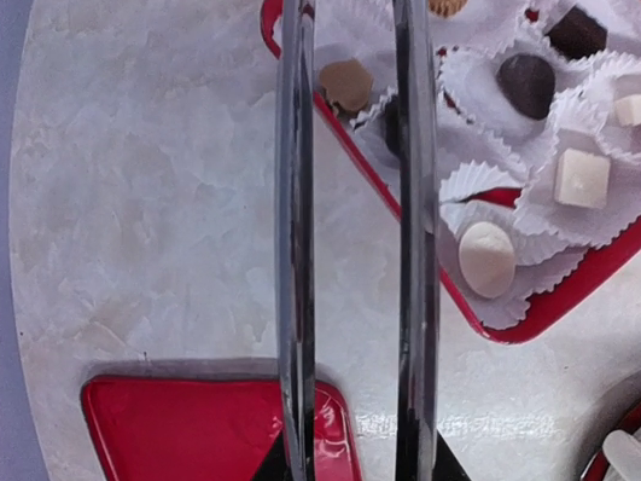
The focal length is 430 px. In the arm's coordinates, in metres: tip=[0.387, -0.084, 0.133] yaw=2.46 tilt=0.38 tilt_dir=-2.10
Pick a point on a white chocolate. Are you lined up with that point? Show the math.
White chocolate: pixel (583, 171)
Spot straight below the gripper: (370, 301)
Offset right in the image: about 0.109 m
Offset up in the image: about 0.067 m
Image right, in the arm's axes = (cos(yaw), sin(yaw)) = (cos(2.46), sin(2.46)) = (-0.777, 0.630)
Image up, in the arm's axes = (-sin(yaw), cos(yaw)) = (-0.630, -0.777)
Move = offset right * image right + offset up * image up = 0.109 * (-0.777, 0.630) + 0.067 * (-0.630, -0.777) = (-0.127, 0.017) m
Target = tip + move = (0.387, -0.084) + (-0.127, 0.017) = (0.260, -0.067) m
Distance to move = sqrt((-0.127)^2 + 0.017^2) = 0.128 m
Lined up (within 0.02 m)? 0.128 >= 0.02, so no
